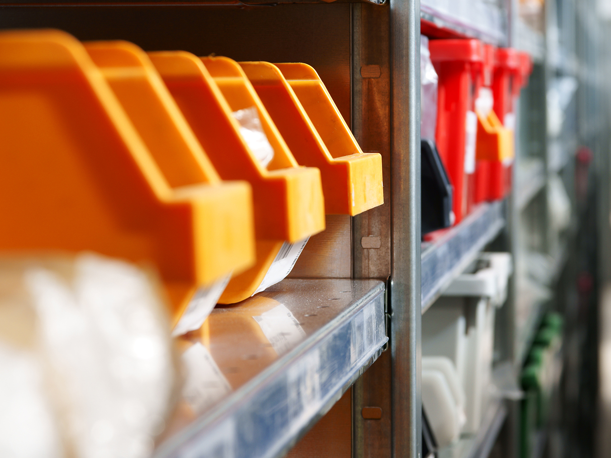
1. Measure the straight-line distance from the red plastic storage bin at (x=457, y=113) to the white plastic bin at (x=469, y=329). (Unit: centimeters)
41.7 centimeters
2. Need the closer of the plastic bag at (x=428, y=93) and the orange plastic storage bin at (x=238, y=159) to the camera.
the orange plastic storage bin
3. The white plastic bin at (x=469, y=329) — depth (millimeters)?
2371 millimeters
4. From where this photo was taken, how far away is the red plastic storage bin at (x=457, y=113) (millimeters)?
2153 millimeters
